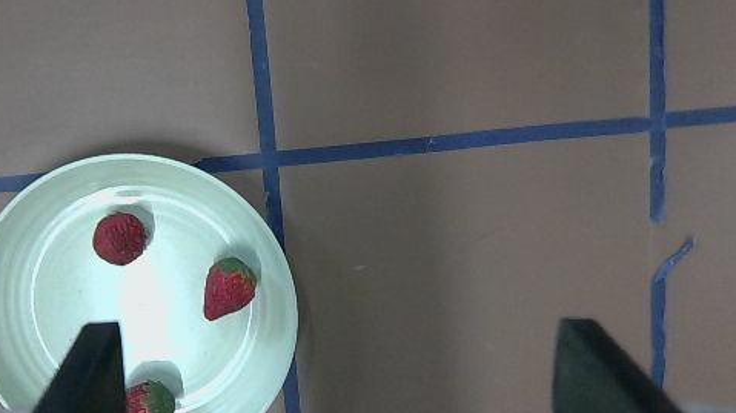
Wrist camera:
the strawberry seen at (231, 281) width (real) (millimeters): 30
distance from camera to the strawberry seen at (231, 281) (millimeters): 419
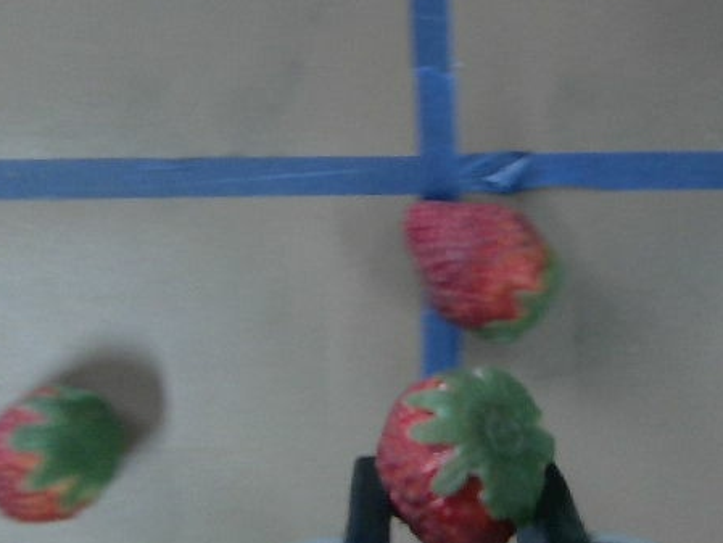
distance from camera to the strawberry seen at (464, 450) (millimeters): 132
